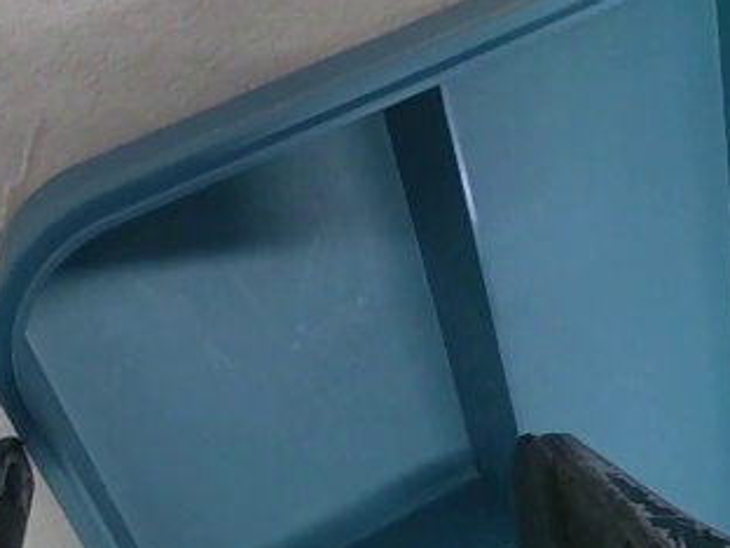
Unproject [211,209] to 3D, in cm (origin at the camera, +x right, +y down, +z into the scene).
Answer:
(-2.6, -1.1, 17.2)

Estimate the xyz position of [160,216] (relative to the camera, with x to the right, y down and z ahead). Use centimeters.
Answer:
(-3.4, -1.0, 16.8)

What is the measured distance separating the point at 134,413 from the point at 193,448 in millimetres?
15

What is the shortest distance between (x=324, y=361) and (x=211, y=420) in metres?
0.02

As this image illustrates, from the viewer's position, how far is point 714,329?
24.0 cm

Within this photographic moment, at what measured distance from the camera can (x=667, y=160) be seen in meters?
0.21

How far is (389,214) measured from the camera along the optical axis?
7.40 inches

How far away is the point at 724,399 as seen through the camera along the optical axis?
251 millimetres

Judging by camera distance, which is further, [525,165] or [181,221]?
[525,165]

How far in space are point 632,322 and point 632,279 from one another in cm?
1.1

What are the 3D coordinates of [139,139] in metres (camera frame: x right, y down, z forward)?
(-0.037, -0.022, 0.162)

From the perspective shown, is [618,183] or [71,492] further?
[618,183]

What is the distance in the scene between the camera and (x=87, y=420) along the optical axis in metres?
0.18

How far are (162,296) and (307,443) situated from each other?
0.05m

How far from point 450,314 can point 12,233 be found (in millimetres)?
88

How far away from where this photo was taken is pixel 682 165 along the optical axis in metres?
0.21

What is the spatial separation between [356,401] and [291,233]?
1.61 inches

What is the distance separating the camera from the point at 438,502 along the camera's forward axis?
22.0 centimetres

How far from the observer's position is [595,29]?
19.1 cm

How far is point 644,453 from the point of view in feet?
0.81

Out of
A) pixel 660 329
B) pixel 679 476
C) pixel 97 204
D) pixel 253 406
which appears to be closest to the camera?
pixel 97 204

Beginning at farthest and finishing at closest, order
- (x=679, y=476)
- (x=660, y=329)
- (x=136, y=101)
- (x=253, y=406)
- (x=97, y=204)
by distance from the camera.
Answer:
1. (x=679, y=476)
2. (x=660, y=329)
3. (x=253, y=406)
4. (x=136, y=101)
5. (x=97, y=204)

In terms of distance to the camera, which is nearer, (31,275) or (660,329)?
(31,275)
